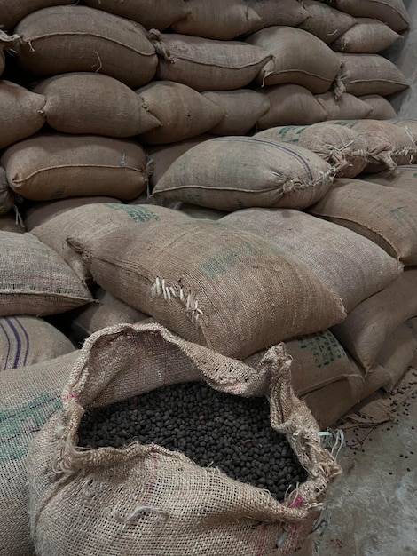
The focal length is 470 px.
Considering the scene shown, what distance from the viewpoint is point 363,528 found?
45.3 inches

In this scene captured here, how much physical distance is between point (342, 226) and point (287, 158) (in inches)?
11.7

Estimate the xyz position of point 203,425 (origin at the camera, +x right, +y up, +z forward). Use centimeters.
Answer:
(-1, -22, 70)

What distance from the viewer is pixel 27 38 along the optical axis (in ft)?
4.68

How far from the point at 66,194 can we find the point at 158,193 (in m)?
0.32

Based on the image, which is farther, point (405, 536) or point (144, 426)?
point (405, 536)

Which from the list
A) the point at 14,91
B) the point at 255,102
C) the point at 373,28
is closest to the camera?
the point at 14,91

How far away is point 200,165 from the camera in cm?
154

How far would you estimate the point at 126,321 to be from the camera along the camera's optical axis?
3.72 feet

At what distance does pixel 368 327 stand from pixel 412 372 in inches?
21.0

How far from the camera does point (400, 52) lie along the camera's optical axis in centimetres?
282

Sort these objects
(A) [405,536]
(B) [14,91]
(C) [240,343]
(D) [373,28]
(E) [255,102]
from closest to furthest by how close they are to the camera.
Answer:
(C) [240,343], (A) [405,536], (B) [14,91], (E) [255,102], (D) [373,28]

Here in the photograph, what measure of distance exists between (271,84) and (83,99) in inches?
39.0

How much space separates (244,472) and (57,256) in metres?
0.78

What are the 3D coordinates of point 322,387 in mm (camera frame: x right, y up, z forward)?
(309, -297, 1260)

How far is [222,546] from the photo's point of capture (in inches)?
22.0

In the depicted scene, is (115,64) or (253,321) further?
(115,64)

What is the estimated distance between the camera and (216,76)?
194 centimetres

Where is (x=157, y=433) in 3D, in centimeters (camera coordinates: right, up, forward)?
(-7, -23, 68)

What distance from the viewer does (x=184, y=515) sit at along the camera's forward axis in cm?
54

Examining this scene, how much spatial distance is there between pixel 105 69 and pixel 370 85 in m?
1.62

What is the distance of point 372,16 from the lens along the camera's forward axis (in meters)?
2.59

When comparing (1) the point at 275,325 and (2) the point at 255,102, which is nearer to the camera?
(1) the point at 275,325
